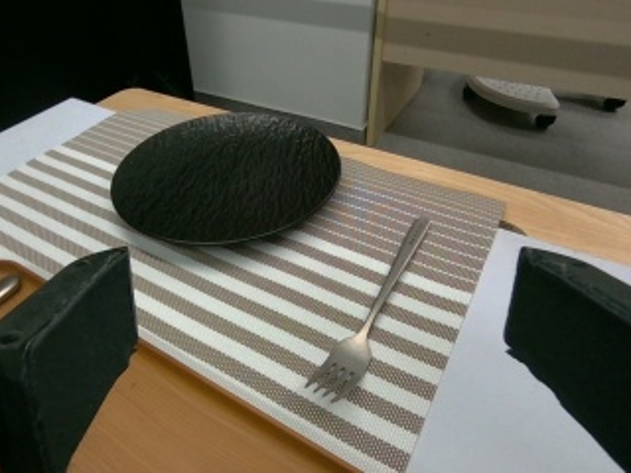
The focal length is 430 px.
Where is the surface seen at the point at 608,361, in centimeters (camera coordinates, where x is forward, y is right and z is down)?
(7.6, 4.9, 2.1)

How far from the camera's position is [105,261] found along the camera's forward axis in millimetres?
80

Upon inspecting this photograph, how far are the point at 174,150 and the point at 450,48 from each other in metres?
1.121

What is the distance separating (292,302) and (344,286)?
0.040m

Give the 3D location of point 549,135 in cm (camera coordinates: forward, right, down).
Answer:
(164.7, 85.7, -37.5)

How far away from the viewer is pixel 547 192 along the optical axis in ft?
4.582

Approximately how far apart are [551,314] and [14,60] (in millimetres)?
1240

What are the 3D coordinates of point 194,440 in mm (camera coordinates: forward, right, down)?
(228, -66, 111)

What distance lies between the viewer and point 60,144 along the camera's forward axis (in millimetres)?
460

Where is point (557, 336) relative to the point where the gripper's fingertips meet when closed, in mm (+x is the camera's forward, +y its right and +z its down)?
(-26, 47, 13)

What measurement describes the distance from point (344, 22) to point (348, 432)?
1.347 metres

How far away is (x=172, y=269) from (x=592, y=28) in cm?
124.4

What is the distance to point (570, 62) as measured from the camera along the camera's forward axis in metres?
1.182

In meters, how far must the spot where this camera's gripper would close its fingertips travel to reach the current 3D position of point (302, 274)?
0.209

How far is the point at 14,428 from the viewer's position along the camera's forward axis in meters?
0.057

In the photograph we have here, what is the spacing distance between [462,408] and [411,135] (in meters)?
1.514

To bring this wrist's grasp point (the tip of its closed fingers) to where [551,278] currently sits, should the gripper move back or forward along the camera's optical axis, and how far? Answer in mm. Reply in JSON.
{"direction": "back", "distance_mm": 26}

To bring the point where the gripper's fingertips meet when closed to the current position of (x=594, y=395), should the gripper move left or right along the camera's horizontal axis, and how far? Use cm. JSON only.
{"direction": "right", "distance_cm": 4.9}

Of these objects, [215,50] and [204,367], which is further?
[215,50]

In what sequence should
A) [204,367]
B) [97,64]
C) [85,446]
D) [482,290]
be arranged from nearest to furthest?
[85,446] → [204,367] → [482,290] → [97,64]

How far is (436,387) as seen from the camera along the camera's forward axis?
258 millimetres

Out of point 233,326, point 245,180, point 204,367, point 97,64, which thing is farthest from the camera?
point 97,64

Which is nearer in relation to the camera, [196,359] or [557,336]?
[557,336]

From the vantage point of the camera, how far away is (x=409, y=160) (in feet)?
1.559

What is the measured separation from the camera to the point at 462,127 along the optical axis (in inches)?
66.70

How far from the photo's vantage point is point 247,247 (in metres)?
0.342
